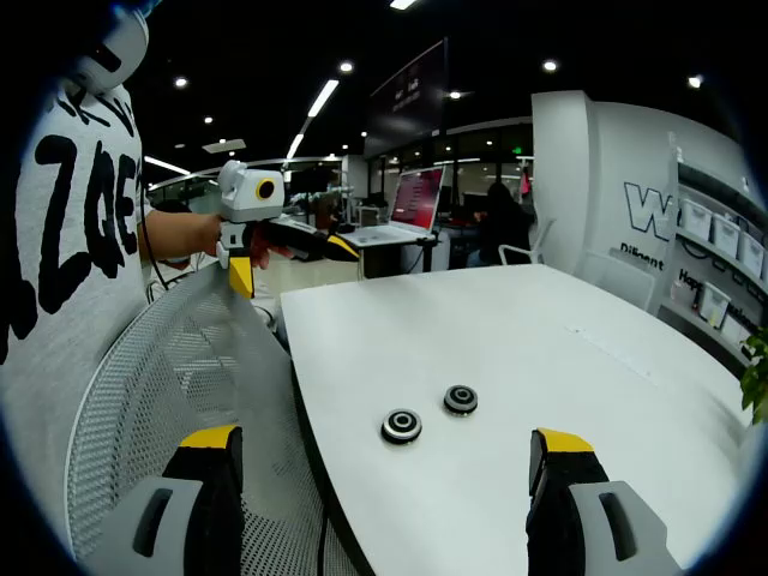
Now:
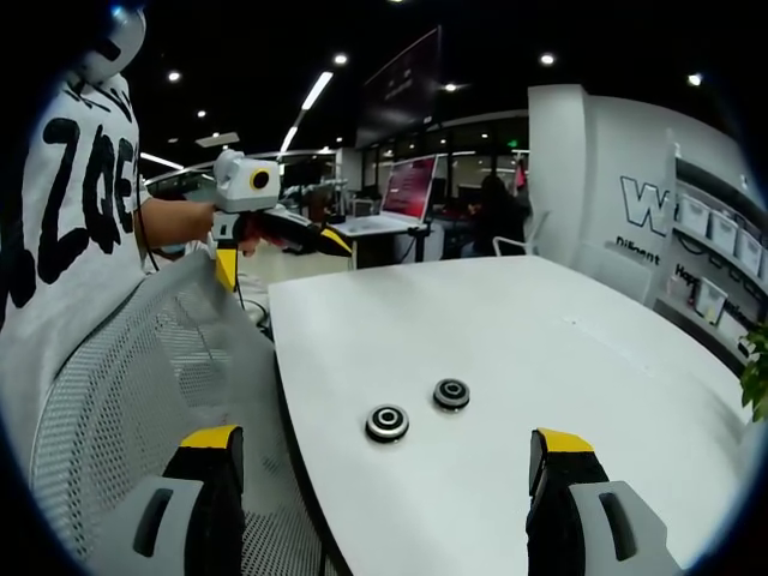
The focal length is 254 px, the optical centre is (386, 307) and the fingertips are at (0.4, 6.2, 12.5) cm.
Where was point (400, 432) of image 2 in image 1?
[413, 434]
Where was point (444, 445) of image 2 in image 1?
[455, 448]
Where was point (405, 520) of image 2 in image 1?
[418, 519]
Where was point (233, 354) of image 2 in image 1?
[244, 362]
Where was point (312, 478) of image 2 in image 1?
[333, 483]
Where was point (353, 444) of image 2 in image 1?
[370, 446]
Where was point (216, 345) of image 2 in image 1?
[226, 352]
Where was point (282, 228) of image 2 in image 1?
[288, 238]
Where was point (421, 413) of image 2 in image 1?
[433, 417]
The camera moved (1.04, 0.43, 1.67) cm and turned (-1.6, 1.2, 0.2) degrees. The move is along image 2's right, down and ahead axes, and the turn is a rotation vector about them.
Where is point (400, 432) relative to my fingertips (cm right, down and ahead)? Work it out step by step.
Same point in image 1: (413, 434)
Lens distortion: small
Corrected for the turn = (413, 434) rotated by (1.6, -1.2, -0.2) degrees = (408, 425)
Shift in x = 408 - 400 = 8 px, too small to triangulate
Depth: about 22.4 cm
Right of the camera: about 1.3 cm
Down from the camera: about 12.0 cm
From the fingertips = (right, down, depth) - fingertips = (1.3, 12.0, 22.4) - (0.4, 6.2, 12.5) = (0.9, 5.8, 9.9) cm
Is that point where the fingertips would close? no
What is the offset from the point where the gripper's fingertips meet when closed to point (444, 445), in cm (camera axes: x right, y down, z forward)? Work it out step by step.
Same point in image 1: (455, 448)
Lens distortion: too large to triangulate
Depth: about 22.6 cm
Right of the camera: about 5.9 cm
Down from the camera: about 14.1 cm
From the fingertips = (right, down, depth) - fingertips = (5.9, 14.1, 22.6) - (0.4, 6.2, 12.5) = (5.5, 7.9, 10.1) cm
Is that point where the fingertips would close? no
